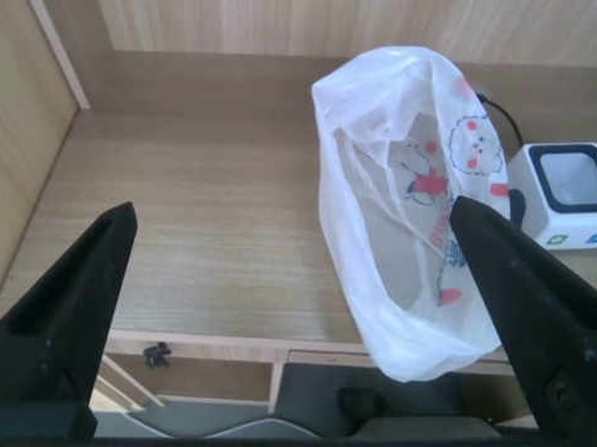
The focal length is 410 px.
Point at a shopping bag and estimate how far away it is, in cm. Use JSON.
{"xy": [417, 212], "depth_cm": 47.6}
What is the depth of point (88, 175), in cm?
50.9
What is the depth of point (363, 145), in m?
0.52
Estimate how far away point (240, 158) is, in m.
0.53
